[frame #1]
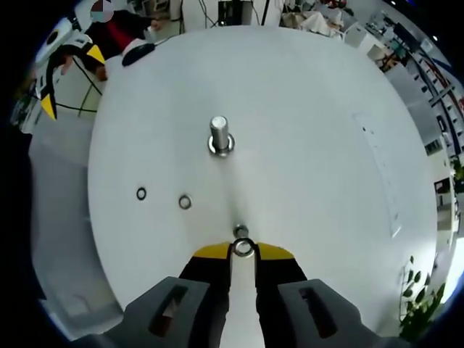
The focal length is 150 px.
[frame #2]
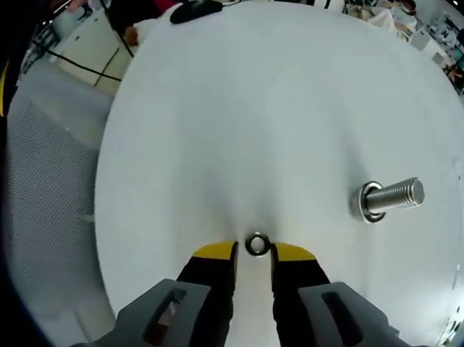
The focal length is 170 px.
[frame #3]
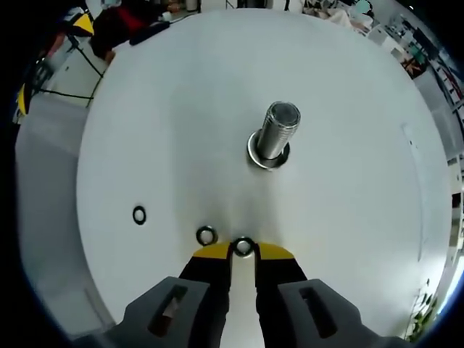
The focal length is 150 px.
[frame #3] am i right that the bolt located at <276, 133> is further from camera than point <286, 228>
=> no
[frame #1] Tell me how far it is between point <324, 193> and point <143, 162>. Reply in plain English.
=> About 0.279 m, straight-line.
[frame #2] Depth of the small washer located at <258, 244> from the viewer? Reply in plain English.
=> I'd estimate 0.118 m.
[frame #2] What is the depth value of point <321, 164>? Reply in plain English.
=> 0.129 m from the camera.
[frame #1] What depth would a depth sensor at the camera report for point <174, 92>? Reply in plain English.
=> Depth: 0.237 m.
